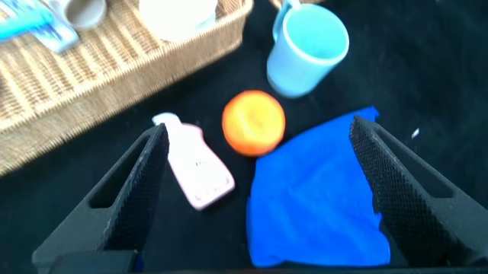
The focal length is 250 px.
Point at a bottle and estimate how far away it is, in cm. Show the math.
Location: (197, 164)
Endpoints: (167, 113), (217, 200)
Span in the image = √((217 − 167)² + (200 − 113)²) = 100 px
Real span ≈ 11.6 cm
Depth = focal length × real span / span in the image = 250 × 11.6 / 100 = 29.0 cm
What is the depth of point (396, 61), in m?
0.412
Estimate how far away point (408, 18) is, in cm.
45.8
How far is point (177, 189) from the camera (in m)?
0.280
